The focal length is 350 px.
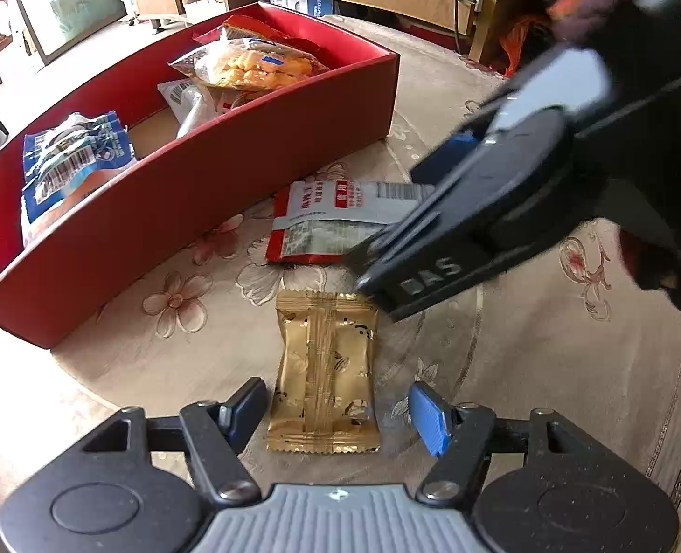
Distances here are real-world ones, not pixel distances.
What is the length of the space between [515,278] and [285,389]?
5.50 inches

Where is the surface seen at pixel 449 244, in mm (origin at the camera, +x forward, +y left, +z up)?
(83, -27, 8)

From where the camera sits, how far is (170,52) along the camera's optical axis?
0.23 m

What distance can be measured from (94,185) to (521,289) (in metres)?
0.24

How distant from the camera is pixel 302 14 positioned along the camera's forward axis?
0.696ft

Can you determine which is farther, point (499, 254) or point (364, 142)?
point (364, 142)

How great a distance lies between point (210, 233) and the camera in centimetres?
19.4

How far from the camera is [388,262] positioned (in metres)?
0.10

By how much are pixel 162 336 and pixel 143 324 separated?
1.5 centimetres

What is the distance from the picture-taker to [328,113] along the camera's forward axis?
181 mm

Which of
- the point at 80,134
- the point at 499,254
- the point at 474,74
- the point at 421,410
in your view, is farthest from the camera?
the point at 474,74

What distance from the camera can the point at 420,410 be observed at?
0.12 meters

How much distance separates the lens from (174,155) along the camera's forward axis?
0.14 m

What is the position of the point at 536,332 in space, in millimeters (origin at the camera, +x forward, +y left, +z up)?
(168, -108, -29)

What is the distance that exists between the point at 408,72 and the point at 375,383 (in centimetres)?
27.5

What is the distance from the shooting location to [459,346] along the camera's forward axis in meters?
0.16

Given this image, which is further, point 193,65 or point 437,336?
point 193,65

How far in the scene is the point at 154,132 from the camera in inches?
9.60

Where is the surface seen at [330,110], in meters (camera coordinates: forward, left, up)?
(0.180, 0.006, 0.094)

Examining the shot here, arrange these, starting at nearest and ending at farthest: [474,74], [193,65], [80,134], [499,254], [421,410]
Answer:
[499,254], [421,410], [80,134], [193,65], [474,74]

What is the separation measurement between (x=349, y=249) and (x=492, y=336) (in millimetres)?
87

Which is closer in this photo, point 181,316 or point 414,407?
point 414,407

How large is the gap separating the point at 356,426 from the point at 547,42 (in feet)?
2.04
